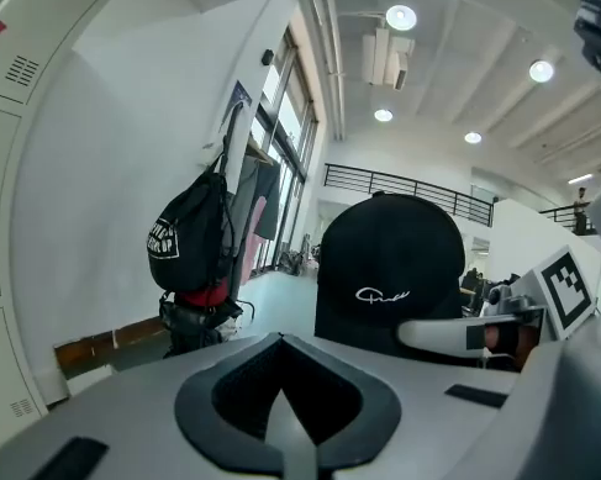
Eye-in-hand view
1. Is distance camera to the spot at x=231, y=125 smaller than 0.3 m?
no
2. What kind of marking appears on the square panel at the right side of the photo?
A black-and-white, blocky fiducial-style pattern
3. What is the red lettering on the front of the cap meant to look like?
The lettering is white, in script style.
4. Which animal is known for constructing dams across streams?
The beaver is known for constructing dams across streams.
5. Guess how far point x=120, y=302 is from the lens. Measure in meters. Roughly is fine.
0.8
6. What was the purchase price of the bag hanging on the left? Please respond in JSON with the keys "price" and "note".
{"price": null, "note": "The purchase price cannot be determined from the photo."}
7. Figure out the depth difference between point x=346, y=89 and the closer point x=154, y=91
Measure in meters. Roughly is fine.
3.9
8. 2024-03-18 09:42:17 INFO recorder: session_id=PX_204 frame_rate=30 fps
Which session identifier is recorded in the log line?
The recorded session identifier is PX_204.
